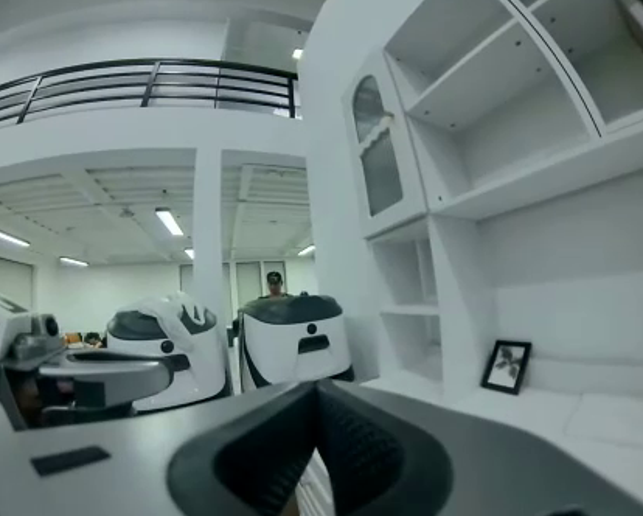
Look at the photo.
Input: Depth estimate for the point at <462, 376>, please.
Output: 21 inches.
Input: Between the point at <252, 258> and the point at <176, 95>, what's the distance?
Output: 138 inches.
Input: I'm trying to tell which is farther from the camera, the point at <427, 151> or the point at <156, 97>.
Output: The point at <156, 97>.
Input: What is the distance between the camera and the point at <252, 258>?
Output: 195 inches.
